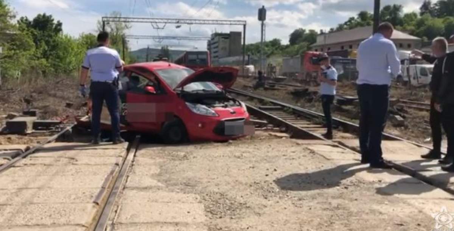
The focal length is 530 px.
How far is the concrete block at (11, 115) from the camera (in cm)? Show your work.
Edges: (6, 115), (19, 115)
Real span ≈ 33.0 cm
Apparent span = 19 - 6 = 13 px
Distance = focal length · real span / apparent span = 530 · 33.0 / 13 = 1345.4 cm
